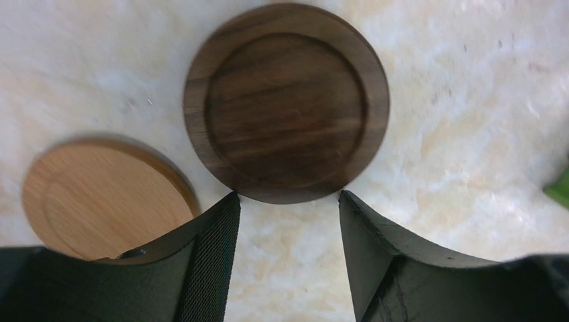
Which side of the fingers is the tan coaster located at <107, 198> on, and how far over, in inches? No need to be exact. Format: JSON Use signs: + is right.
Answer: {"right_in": -4}
